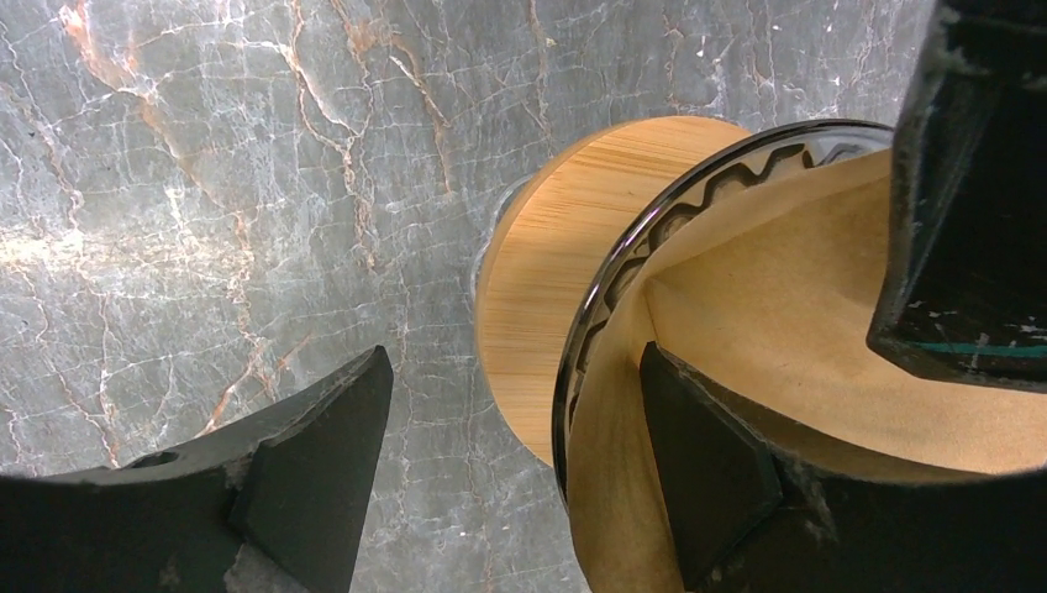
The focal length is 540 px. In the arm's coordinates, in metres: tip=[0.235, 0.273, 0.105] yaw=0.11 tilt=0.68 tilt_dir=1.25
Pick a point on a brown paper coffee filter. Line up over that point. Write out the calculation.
Brown paper coffee filter: at (753, 293)
Going straight down, the gripper lands at: (515, 358)
Offset right in the picture ≈ 0.047 m
Offset up in the picture ≈ 0.024 m
Picture right, in the arm's axes = (cos(yaw), sin(yaw)) = (cos(0.11), sin(0.11)) = (0.994, 0.110)
Picture up, in the arm's axes = (-sin(yaw), cos(yaw)) = (-0.110, 0.994)
Move = offset right · picture right + offset up · picture up = 0.047 · (0.994, 0.110) + 0.024 · (-0.110, 0.994) = (0.044, 0.029) m
Target = tip + move = (0.235, 0.273) + (0.044, 0.029) = (0.279, 0.302) m
Distance to move = √(0.044² + 0.029²) = 0.053 m
Lined up to begin with (within 0.02 m)? 0.053 ≥ 0.02, so no
